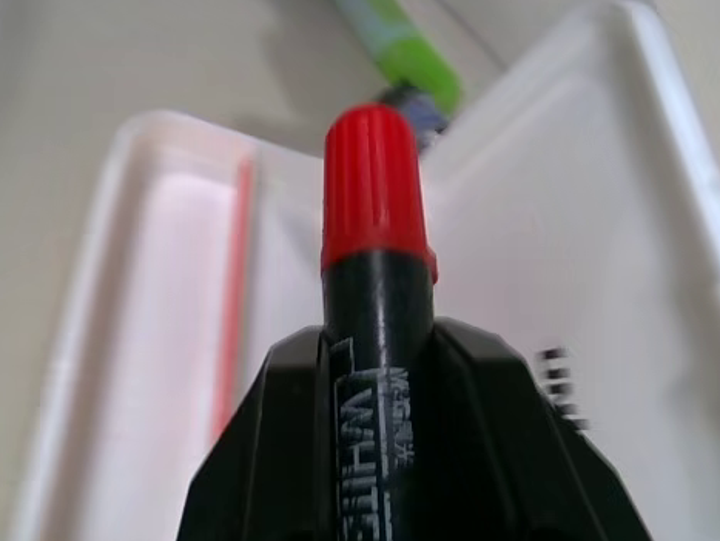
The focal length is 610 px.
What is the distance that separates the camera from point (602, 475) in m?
0.063

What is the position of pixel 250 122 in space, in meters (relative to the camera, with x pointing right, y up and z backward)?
(-0.039, 0.052, -0.216)

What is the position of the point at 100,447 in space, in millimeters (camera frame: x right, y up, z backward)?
(-62, -42, -139)

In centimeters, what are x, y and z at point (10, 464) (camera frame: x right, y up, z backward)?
(-7.9, -4.4, -13.0)

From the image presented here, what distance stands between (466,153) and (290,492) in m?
0.145

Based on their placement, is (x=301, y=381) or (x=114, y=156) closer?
(x=301, y=381)

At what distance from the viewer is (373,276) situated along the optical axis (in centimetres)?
9.2

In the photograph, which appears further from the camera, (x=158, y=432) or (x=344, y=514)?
(x=158, y=432)

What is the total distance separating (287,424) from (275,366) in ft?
0.044

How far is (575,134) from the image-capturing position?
15.1 cm

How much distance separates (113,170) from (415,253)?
0.106 meters

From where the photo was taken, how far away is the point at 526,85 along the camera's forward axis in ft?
0.552

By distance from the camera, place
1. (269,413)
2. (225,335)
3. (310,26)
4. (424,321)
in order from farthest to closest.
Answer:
(310,26), (225,335), (424,321), (269,413)

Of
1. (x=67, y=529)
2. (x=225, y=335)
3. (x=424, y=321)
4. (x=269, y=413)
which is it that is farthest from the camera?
(x=225, y=335)

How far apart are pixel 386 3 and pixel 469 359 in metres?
0.249

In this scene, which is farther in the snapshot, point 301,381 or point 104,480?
point 104,480

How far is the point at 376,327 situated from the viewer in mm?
88

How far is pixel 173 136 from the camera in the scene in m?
0.178

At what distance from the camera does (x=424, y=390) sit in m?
0.083

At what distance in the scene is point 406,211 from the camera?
0.102 metres

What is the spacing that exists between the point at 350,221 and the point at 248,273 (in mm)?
86

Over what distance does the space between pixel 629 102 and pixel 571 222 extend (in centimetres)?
2.8

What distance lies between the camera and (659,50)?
0.136 m
